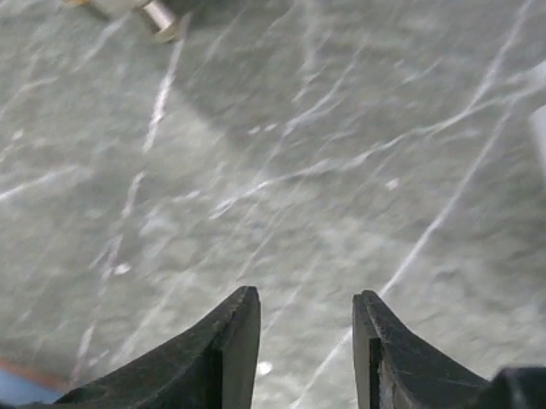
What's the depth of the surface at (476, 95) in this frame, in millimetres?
About 298 millimetres.
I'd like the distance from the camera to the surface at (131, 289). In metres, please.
About 0.335 metres.
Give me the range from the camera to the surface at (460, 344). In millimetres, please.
About 273 millimetres.
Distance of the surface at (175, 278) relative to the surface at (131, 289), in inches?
About 1.2 inches.
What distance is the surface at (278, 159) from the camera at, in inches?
About 12.8 inches.
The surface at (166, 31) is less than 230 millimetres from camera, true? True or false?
False.
